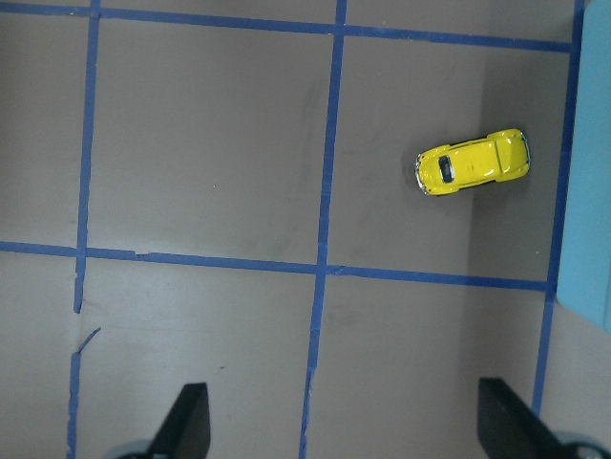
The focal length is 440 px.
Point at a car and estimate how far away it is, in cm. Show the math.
Location: (497, 157)
Edges: (416, 177), (528, 149)
Size in pixels = sqrt((528 - 416)^2 + (177 - 149)^2) = 115 px
True size: about 10.9 cm
Distance from the camera = focal length * true size / size in pixels = 440 * 10.9 / 115 = 41.7 cm
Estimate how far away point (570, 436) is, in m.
0.47
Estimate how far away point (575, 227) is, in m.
0.42
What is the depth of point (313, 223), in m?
0.45
